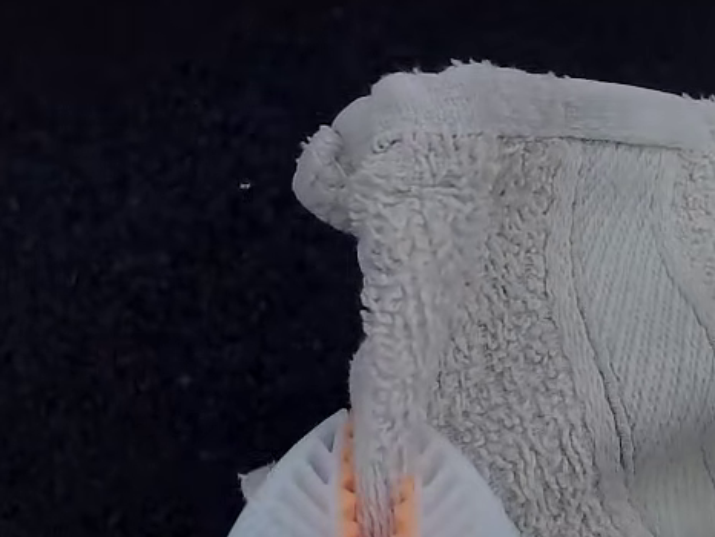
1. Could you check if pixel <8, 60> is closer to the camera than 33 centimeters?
yep
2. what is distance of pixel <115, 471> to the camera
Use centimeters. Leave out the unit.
17.3
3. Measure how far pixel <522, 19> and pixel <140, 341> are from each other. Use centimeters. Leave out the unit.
13.2
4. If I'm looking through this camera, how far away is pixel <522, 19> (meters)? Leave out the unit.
0.220
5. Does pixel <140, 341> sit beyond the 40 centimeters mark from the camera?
nope
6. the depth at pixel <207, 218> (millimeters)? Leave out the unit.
194
